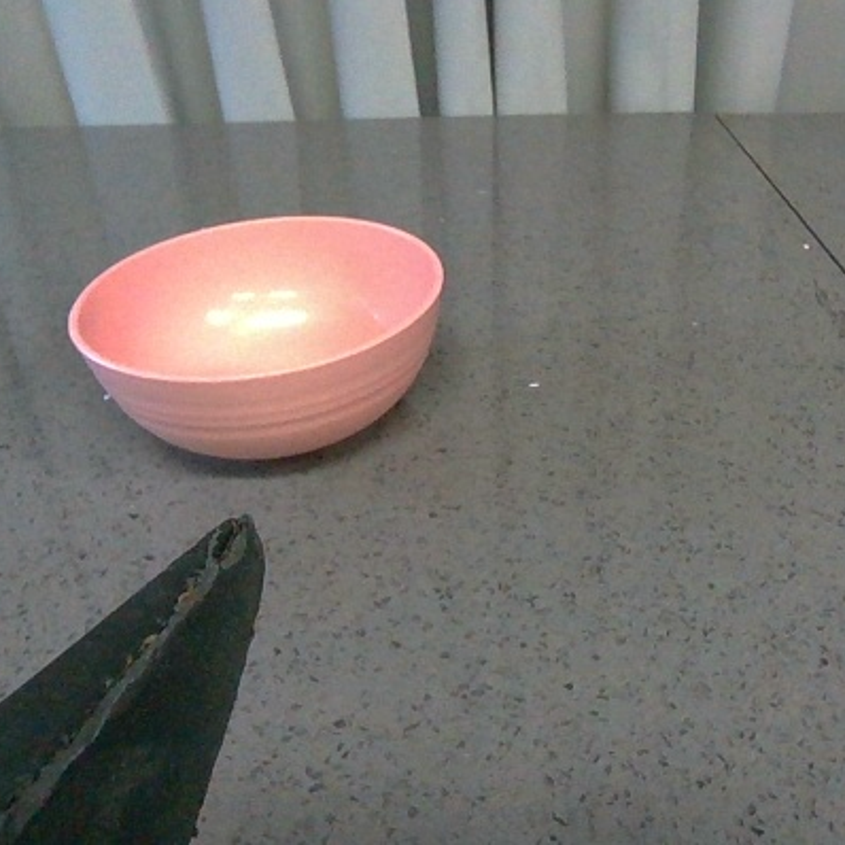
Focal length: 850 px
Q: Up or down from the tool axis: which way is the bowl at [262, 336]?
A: down
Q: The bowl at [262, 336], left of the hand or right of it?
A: left
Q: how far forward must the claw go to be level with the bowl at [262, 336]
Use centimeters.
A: about 24.9 centimeters
